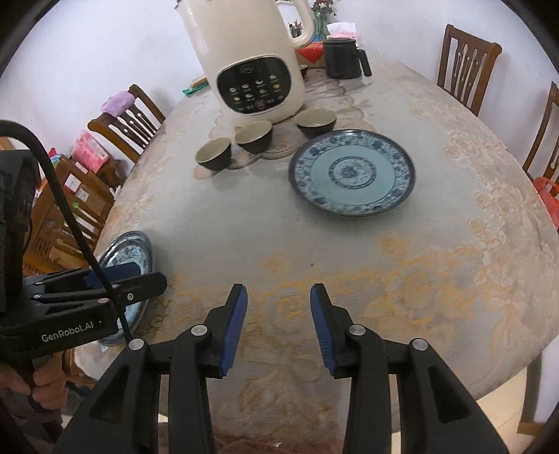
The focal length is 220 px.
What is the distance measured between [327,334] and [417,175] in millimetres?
232

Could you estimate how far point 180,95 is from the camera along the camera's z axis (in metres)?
1.043

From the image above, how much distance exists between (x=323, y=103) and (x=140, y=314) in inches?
17.65

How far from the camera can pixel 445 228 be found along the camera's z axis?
0.175 metres

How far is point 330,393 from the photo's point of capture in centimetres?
13.4

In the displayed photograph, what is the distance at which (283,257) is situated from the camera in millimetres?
211

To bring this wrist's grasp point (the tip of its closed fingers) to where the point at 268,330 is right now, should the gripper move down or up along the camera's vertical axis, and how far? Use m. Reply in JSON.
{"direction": "down", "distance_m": 0.049}

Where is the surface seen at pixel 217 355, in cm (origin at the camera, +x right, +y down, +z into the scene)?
(-2.2, 4.3, 6.5)

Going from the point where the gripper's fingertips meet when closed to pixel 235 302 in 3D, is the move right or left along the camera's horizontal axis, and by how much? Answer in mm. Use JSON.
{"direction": "left", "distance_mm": 23}

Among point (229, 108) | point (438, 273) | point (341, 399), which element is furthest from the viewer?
point (229, 108)

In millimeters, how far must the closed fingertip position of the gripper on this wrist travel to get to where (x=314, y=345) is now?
70

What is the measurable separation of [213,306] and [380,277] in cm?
16.3

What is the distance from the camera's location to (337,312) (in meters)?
0.094

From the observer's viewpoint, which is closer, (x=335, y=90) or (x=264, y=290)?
(x=264, y=290)

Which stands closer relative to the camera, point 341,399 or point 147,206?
point 341,399

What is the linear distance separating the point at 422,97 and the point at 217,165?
17.03 inches

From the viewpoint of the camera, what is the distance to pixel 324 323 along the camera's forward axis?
8.8 cm

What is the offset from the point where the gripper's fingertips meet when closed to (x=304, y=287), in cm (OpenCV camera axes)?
(2.1, 1.2, 6.0)

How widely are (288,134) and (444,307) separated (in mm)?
316

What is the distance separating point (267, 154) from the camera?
0.998ft

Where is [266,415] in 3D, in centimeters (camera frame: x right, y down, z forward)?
(-1.1, 15.4, 13.4)

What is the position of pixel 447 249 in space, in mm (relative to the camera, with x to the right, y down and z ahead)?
(165, 15, 165)

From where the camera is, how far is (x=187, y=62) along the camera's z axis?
883 millimetres

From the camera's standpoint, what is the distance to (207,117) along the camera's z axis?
46.8 cm

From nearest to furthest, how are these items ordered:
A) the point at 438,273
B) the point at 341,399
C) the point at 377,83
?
the point at 341,399 < the point at 438,273 < the point at 377,83

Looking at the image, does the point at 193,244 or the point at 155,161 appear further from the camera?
the point at 155,161

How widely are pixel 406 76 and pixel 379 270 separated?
21.40 inches
